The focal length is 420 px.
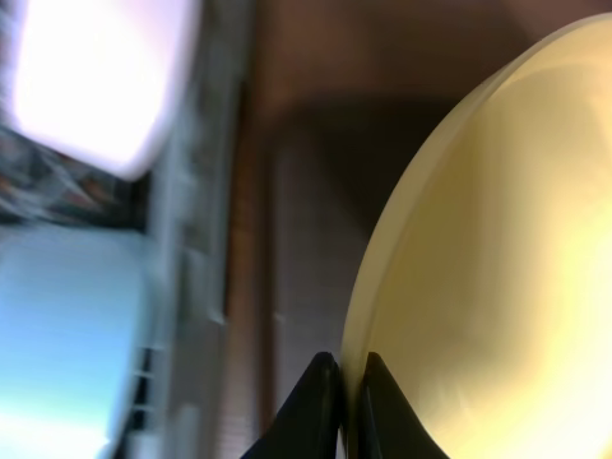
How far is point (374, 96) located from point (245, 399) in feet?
0.689

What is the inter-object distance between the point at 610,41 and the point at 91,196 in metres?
0.256

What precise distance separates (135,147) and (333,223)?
5.02 inches

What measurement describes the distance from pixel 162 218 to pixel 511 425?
143 millimetres

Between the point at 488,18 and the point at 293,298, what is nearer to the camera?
the point at 293,298

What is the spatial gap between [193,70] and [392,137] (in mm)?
142

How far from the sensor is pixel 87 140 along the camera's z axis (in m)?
0.181

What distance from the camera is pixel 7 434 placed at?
0.132 meters

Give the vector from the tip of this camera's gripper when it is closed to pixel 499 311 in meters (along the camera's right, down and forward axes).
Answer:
(0.053, -0.008, 0.029)

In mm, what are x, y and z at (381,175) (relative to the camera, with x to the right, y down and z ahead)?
(50, -36, 270)

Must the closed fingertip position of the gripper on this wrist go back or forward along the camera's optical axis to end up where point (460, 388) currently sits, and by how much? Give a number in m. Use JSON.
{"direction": "forward", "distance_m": 0.021}

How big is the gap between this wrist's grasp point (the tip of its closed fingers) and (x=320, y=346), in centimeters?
16.5

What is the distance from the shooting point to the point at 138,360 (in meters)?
0.149

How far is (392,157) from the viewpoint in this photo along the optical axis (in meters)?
0.271

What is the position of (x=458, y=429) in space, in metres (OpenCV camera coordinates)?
(0.044, 0.057, 0.115)

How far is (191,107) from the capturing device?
184mm

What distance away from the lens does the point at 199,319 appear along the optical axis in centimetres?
20.7

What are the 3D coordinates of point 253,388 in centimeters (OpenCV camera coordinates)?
(-3.1, 9.6, 25.2)

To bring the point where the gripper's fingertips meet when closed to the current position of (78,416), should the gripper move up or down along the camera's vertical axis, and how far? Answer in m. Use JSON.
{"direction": "down", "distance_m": 0.024}

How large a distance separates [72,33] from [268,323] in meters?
0.174

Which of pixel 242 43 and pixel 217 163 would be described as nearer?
pixel 217 163

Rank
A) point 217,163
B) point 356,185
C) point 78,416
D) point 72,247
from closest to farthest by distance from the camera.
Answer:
1. point 78,416
2. point 72,247
3. point 217,163
4. point 356,185

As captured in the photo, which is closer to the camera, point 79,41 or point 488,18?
point 79,41

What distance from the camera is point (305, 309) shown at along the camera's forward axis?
25.8cm

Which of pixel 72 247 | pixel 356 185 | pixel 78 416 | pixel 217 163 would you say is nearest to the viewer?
pixel 78 416

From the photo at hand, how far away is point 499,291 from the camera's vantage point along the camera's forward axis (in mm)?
124

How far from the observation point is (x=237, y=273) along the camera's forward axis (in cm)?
26.0
